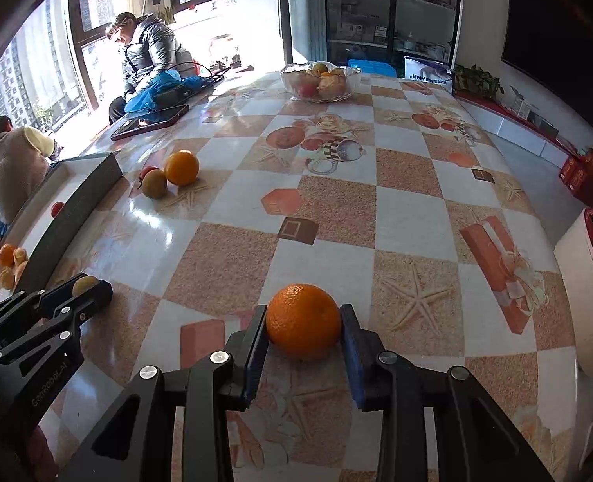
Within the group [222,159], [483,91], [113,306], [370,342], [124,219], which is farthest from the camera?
[483,91]

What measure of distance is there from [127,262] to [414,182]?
0.816ft

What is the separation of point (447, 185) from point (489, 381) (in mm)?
170

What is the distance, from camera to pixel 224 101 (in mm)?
346

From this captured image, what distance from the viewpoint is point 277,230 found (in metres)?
0.166

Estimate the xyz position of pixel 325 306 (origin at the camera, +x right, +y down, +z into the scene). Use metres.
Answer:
(0.012, 0.028, 0.100)

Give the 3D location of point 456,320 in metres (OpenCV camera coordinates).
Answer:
(0.095, 0.047, 0.115)

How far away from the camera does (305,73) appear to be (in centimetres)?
28.0

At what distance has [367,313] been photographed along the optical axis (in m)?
0.125

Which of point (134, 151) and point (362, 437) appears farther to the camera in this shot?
point (134, 151)

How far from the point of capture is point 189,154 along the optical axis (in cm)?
19.1

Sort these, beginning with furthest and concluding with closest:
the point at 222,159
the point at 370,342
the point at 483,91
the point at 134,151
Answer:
the point at 483,91, the point at 134,151, the point at 222,159, the point at 370,342

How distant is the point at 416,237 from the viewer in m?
0.154

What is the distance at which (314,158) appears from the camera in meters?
0.217

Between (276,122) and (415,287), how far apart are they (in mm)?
245

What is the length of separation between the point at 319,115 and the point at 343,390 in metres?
0.298

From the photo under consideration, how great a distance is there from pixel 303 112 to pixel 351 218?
7.83 inches

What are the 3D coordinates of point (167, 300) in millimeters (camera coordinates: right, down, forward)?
(-83, 37, 135)

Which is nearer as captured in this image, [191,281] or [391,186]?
[191,281]

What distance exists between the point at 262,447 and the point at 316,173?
200 mm

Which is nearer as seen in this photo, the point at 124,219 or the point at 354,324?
the point at 354,324

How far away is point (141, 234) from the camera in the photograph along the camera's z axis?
17.2cm

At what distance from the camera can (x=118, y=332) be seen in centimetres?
12.1
